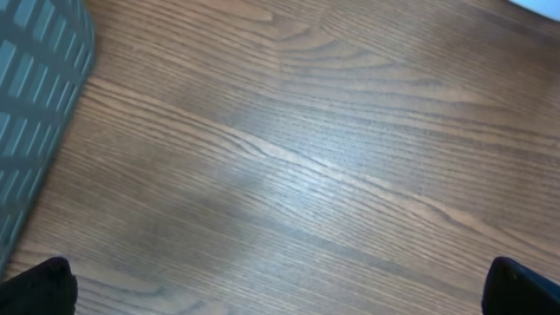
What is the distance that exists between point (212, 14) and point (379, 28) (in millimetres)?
171

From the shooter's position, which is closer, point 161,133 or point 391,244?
point 161,133

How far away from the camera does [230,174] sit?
367 millimetres

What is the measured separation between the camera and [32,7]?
0.199 meters

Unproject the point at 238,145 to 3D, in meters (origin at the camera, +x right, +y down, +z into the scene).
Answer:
(-0.041, -0.011, 0.369)

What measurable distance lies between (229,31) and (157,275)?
24.4cm

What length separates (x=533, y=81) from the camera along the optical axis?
41.7cm

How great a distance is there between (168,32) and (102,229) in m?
0.197

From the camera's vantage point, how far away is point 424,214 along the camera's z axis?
394mm

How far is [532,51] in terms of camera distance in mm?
419

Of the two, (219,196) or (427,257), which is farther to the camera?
(427,257)

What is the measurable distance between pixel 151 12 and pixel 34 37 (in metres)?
0.167

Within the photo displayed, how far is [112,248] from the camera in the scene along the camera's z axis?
1.146 ft

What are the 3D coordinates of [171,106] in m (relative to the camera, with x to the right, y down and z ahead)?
(-0.104, -0.049, 0.362)

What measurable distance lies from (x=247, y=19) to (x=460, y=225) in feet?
0.979

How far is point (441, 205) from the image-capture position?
39.6 cm

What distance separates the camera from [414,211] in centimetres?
39.2

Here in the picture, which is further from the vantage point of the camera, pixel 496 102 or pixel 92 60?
pixel 496 102

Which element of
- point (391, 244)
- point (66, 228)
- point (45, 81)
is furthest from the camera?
point (391, 244)

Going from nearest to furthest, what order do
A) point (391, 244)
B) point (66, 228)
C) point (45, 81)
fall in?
point (45, 81) → point (66, 228) → point (391, 244)

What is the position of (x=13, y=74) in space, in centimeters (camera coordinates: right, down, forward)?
(-14.8, -4.6, 20.4)

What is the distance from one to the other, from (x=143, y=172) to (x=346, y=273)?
21.8 centimetres

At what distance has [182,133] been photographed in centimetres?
36.2
